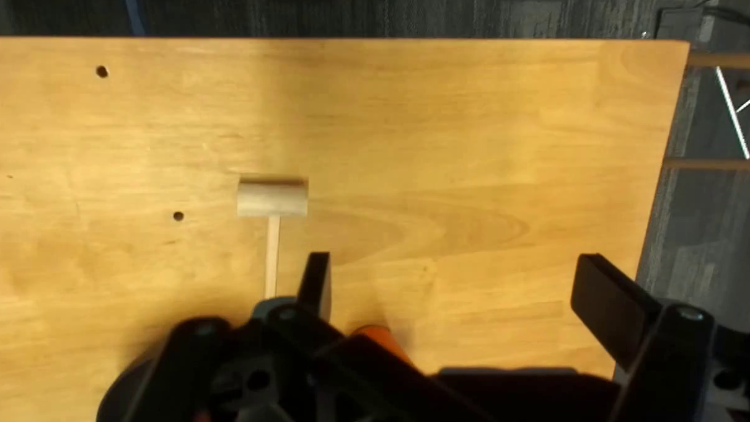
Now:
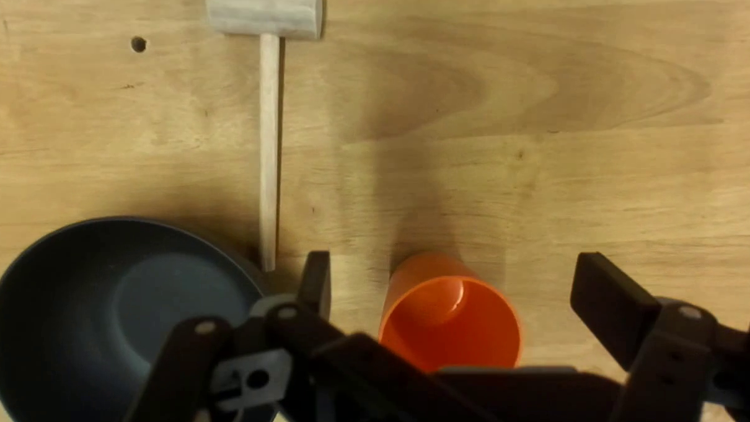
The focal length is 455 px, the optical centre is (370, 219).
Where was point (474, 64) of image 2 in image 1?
[398, 220]
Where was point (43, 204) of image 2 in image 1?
[103, 319]
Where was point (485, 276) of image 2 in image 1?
[403, 336]
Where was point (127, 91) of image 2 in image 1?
[169, 245]
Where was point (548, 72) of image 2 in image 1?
[441, 223]
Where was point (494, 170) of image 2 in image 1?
[409, 277]
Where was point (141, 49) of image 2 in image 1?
[180, 219]
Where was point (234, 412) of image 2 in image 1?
on the gripper
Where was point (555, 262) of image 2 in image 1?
[443, 325]
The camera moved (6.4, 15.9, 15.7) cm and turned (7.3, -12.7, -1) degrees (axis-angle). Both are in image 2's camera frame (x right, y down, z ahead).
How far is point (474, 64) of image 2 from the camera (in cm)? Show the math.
Match in image 1: (398, 220)
Lens distortion: small
With the camera's turn undone = (398, 220) rotated by (-7.3, 12.7, 1) degrees = (503, 281)
Shift in y = 281 - 64 = 217 px
Pixels from centre = 281 - 219 = 62 px
Depth = (focal length · move down - pixels from centre · move ahead) / shift = (455 · 15.9 - 62 · 15.7) / 217 = (7234.5 - 973.4) / 217 = 6261.1 / 217 = 28.9 cm
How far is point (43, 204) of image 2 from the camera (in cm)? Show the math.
Match in image 1: (103, 319)
Lens distortion: small
With the camera's turn undone = (103, 319) rotated by (-7.3, 12.7, 1) degrees = (216, 365)
Shift in x = 216 - 43 = 173 px
Pixels from centre = 216 - 370 = -154 px
Depth = (focal length · move right - pixels from centre · move ahead) / shift = (455 · 6.4 - (-154) · 15.7) / 173 = (2912 - (-2417.8)) / 173 = 5329.8 / 173 = 30.8 cm
